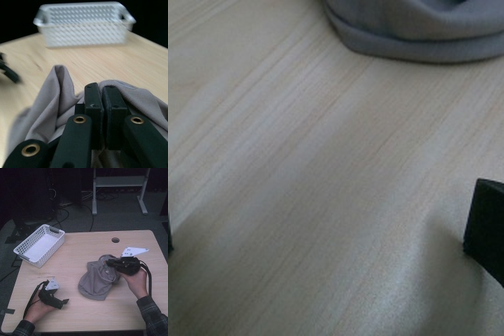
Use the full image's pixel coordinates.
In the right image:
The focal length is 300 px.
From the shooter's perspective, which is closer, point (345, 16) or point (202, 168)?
point (202, 168)

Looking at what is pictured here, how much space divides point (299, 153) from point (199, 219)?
0.041 m

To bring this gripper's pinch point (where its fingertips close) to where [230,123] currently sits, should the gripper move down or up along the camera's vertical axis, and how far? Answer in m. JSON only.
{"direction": "up", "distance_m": 0.023}

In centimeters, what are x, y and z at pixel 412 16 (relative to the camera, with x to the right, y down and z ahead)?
(2.9, -5.9, 12.4)

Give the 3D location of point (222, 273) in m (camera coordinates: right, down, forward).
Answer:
(-0.035, 0.032, 0.088)

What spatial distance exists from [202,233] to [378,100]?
0.276 feet

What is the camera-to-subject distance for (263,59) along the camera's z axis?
0.129 meters

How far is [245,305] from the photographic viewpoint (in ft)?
0.278

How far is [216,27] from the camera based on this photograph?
134 mm

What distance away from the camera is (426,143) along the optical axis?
0.120 m

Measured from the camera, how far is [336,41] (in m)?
0.140

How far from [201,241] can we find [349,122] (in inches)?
2.72

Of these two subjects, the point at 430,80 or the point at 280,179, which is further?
the point at 430,80

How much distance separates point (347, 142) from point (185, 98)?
0.220ft

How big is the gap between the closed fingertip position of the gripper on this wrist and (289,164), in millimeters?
13

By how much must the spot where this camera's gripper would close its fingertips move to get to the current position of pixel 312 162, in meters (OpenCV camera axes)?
(-0.001, -0.008, -0.004)

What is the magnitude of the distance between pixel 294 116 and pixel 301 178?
0.027 meters

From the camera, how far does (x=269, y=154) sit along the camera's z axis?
108 mm

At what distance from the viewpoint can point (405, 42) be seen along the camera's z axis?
13.4cm

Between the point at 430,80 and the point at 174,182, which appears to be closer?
the point at 174,182

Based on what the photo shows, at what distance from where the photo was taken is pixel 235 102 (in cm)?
11.7

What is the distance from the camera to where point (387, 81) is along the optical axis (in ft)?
0.433

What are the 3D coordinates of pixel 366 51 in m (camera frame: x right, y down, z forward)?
(0.013, -0.051, 0.137)

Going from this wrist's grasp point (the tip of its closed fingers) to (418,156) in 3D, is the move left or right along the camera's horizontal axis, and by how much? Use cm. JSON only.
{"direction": "right", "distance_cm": 3.7}

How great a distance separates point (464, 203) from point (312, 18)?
105 mm
